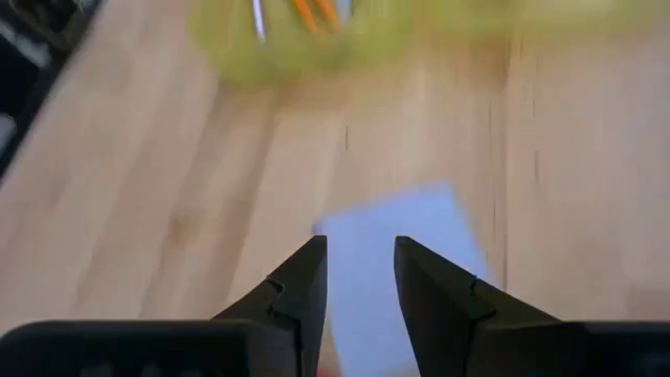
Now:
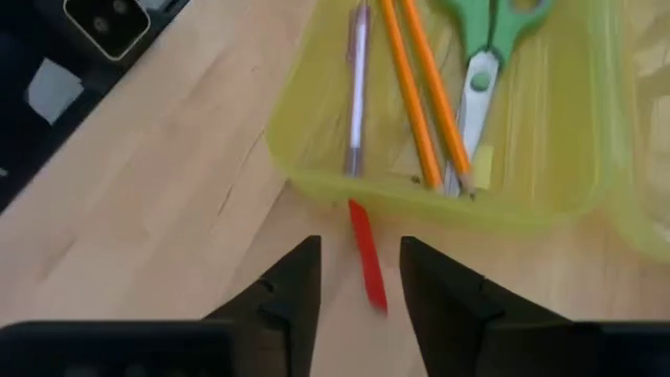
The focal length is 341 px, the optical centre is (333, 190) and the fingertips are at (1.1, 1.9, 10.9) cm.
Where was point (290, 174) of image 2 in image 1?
[222, 69]
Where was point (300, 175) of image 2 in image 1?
[230, 61]
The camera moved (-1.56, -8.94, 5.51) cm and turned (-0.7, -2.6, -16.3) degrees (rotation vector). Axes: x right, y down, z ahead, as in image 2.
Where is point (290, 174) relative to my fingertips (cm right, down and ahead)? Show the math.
In image 1: (222, 69)
Lens distortion: small
Corrected for the turn = (222, 69) rotated by (0.7, 2.6, 16.3) degrees = (277, 42)
Parallax in y = 42 − 174 = -132 px
Pixels from centre = 42 − 190 = -148 px
Depth = (focal length × move down − pixels from centre × move ahead) / parallax = (341 × (-8.94) − (-148) × 5.51) / (-132) = (-3048.54 − (-815.48)) / (-132) = -2233.06 / (-132) = 16.9 cm
Right of the camera = (x − centre x) × depth / focal length = (290 − 333) × 16.9 / 341 = -2.1 cm
Down from the camera = (y − centre y) × depth / focal length = (174 − 190) × 16.9 / 341 = -0.8 cm
Offset = (right, down, depth) − fingertips = (-2.1, -0.8, 16.9) − (1.1, 1.9, 10.9) = (-3.2, -2.7, 6.0) cm
Would the fingertips close on that exact spot? no
